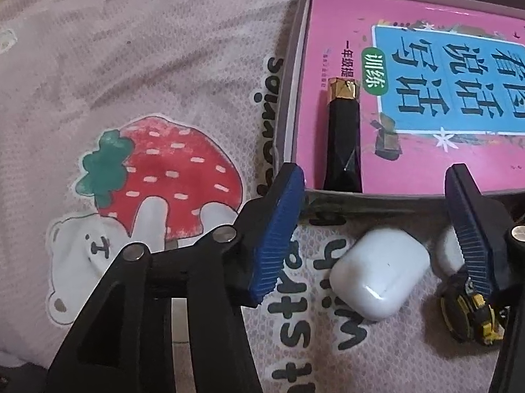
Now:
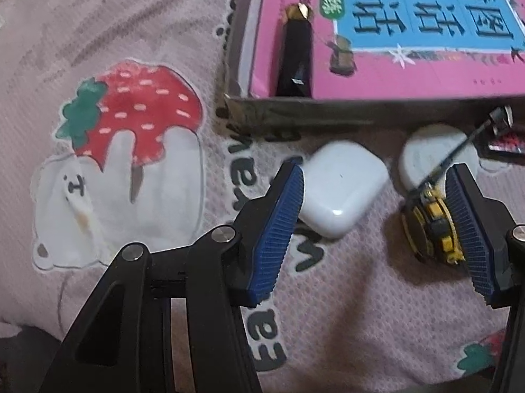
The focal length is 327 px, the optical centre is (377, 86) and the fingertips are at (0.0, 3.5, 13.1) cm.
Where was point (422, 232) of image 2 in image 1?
[465, 319]
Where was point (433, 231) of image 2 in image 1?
[476, 319]
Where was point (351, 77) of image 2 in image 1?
[396, 162]
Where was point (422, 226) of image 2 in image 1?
[466, 314]
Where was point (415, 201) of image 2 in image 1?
[459, 290]
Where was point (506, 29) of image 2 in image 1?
out of view
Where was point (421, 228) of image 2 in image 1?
[464, 315]
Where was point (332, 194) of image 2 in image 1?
[376, 279]
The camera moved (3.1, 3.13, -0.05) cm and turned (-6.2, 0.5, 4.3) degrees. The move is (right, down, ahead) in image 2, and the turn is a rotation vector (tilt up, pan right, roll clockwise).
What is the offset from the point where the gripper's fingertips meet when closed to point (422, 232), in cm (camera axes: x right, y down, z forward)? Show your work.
Same point in image 1: (465, 319)
Lens distortion: too large to triangulate
Depth ≈ 14.9 cm
Right of the camera ≈ 2.2 cm
Down from the camera ≈ 7.2 cm
From the fingertips = (right, down, depth) − fingertips = (2.2, 7.2, 14.9) − (0.0, 3.5, 13.1) = (2.2, 3.7, 1.8) cm
Between the fingers? no
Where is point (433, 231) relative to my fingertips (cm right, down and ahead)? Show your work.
Same point in image 1: (476, 319)
Lens distortion: too large to triangulate
Depth ≈ 14.4 cm
Right of the camera ≈ 2.7 cm
Down from the camera ≈ 7.0 cm
From the fingertips = (right, down, depth) − fingertips = (2.7, 7.0, 14.4) − (0.0, 3.5, 13.1) = (2.7, 3.5, 1.3) cm
Between the fingers? no
